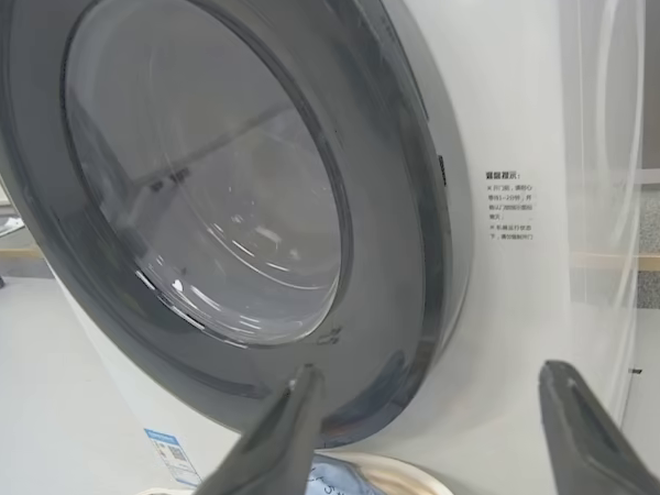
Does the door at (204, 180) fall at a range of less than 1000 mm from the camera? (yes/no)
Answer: yes
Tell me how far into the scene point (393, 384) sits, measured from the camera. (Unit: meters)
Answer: 0.41 m
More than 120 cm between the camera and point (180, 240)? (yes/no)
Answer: no
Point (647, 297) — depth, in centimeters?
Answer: 93 cm
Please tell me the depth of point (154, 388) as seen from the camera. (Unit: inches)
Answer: 29 in
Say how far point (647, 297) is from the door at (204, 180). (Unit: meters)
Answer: 0.81 m
